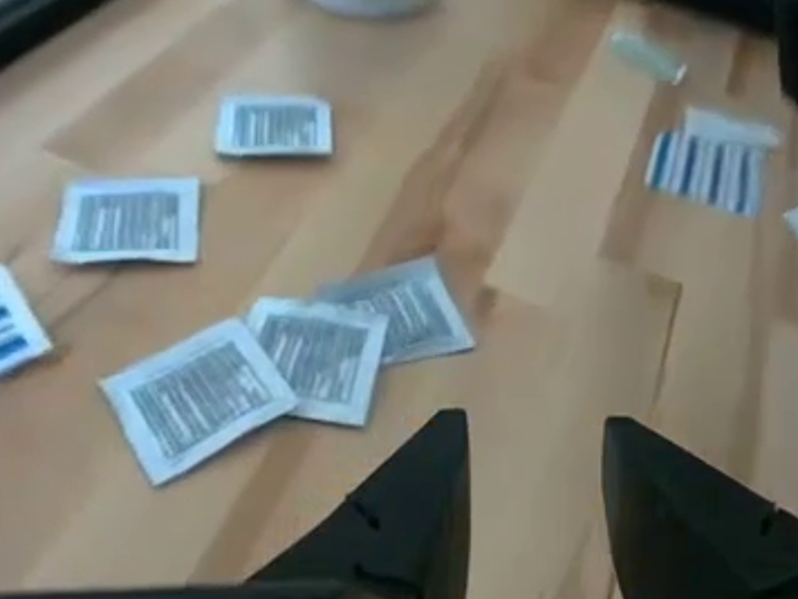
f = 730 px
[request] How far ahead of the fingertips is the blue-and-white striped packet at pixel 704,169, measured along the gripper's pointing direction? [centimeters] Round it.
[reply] 31 cm.
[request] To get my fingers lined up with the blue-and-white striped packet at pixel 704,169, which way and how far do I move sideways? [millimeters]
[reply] Right by 115 mm.
